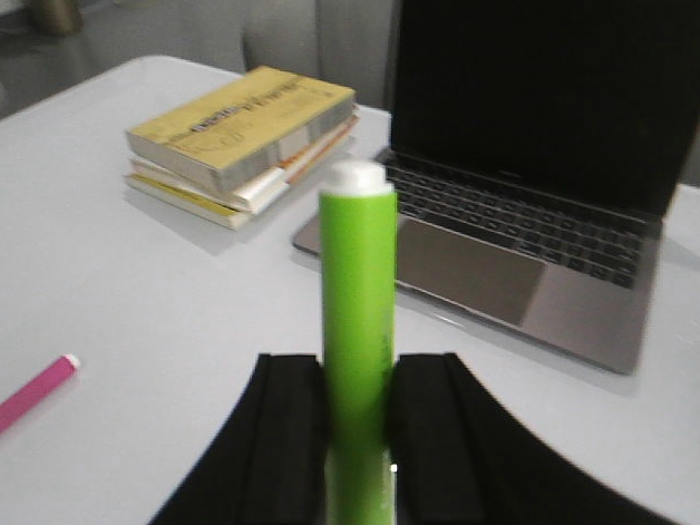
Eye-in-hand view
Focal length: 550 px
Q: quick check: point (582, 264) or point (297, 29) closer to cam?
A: Point (582, 264).
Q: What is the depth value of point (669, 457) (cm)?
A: 36.3 cm.
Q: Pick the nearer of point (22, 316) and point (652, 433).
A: Point (652, 433).
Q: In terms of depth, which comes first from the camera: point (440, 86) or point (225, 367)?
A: Point (225, 367).
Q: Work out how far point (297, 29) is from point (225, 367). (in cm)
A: 75.5 cm.
